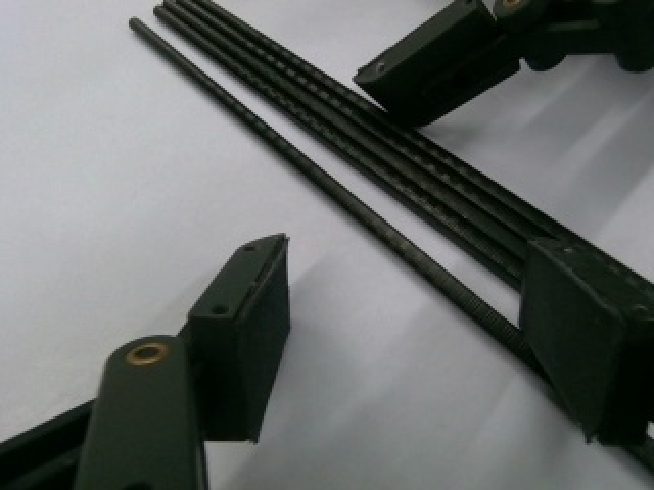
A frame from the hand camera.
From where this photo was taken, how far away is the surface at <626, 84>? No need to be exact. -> The distance from the camera to the surface at <626, 84> is 14cm.
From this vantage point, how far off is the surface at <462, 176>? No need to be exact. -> The surface at <462, 176> lies at roughly 12cm from the camera.
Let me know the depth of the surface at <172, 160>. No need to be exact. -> The camera sees the surface at <172, 160> at a depth of 13cm.
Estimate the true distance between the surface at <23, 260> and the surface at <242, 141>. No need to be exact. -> The segment joining the surface at <23, 260> and the surface at <242, 141> has a length of 6cm.
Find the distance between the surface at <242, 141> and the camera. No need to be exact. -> The distance from the camera to the surface at <242, 141> is 14cm.
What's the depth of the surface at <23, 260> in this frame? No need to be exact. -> In this image, the depth of the surface at <23, 260> is roughly 12cm.
